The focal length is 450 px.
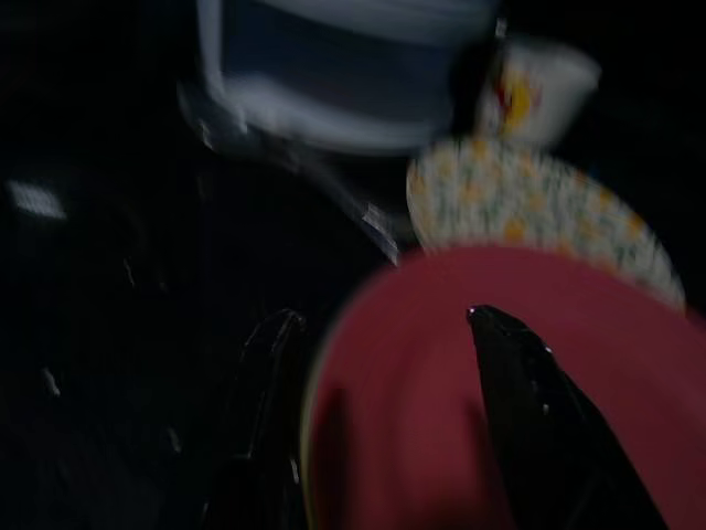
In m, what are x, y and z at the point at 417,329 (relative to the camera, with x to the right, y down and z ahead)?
(0.025, 0.028, 0.188)

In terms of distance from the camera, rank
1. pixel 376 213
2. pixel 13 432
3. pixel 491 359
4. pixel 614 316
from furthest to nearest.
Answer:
pixel 376 213 > pixel 614 316 > pixel 13 432 > pixel 491 359

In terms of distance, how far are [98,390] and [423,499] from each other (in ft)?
0.41

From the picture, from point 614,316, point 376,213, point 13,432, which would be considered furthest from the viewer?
point 376,213

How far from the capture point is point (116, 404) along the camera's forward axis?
0.17 metres

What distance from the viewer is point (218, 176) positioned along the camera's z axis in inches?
11.34

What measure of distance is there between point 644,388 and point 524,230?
0.14 m

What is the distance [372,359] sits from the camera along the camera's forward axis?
16.9cm

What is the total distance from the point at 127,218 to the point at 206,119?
0.403 feet

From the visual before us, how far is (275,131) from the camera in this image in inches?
13.02

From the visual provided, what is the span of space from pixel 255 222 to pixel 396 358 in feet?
0.43

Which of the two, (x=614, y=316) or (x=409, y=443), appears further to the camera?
(x=614, y=316)

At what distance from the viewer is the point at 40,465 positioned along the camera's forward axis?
147mm

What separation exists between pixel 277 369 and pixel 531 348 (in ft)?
0.16

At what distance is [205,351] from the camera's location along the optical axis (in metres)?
0.19

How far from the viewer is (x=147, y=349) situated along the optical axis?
0.612ft

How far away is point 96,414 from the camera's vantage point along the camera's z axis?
163mm

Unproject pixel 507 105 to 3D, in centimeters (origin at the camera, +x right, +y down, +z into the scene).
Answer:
(12.6, -13.2, 37.9)

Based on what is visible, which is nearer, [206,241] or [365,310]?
[365,310]

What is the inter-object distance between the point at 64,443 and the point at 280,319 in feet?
0.37

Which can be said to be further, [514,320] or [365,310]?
[365,310]

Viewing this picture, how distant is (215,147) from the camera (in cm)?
31.0

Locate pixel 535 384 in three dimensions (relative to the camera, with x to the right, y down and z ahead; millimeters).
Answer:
(31, 22, 78)
